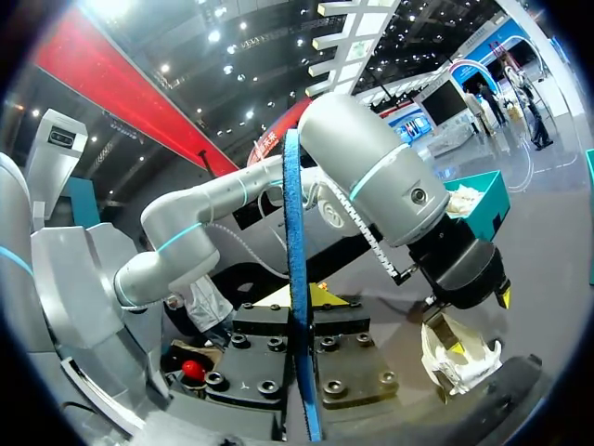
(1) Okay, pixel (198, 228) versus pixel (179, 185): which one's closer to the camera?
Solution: pixel (198, 228)
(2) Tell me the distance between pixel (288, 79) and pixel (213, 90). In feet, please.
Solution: 7.9ft
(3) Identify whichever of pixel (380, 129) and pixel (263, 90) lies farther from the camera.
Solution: pixel (263, 90)
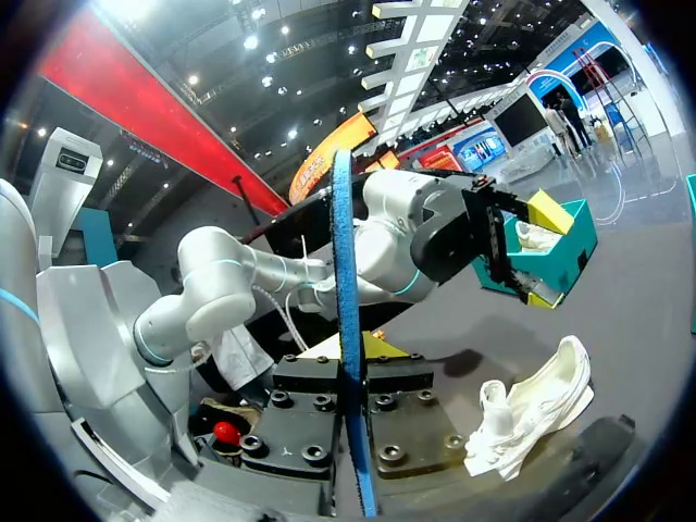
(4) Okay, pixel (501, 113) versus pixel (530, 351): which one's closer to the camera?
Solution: pixel (530, 351)
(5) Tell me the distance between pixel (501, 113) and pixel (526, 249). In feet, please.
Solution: 24.2ft
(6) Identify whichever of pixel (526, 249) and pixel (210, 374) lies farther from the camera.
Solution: pixel (210, 374)
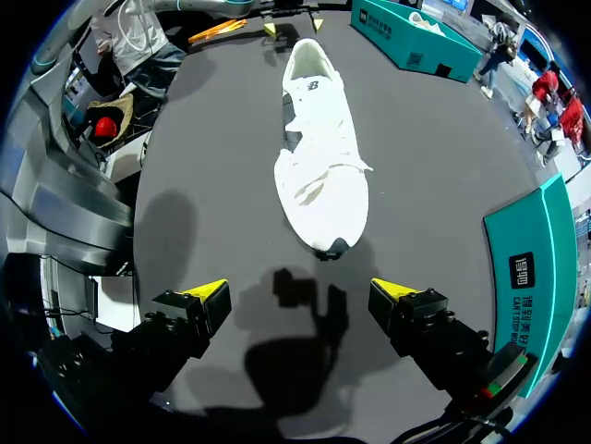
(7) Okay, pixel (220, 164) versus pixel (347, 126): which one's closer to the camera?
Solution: pixel (347, 126)
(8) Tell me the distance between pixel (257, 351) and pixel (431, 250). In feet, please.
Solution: 0.9ft
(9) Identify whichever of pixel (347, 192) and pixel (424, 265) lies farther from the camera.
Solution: pixel (424, 265)
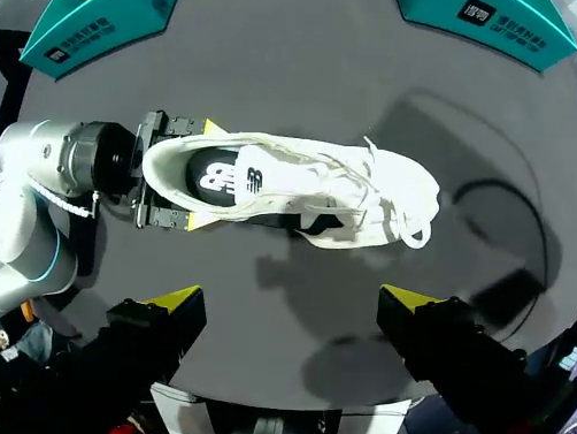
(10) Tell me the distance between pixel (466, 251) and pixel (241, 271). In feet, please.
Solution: 1.0ft
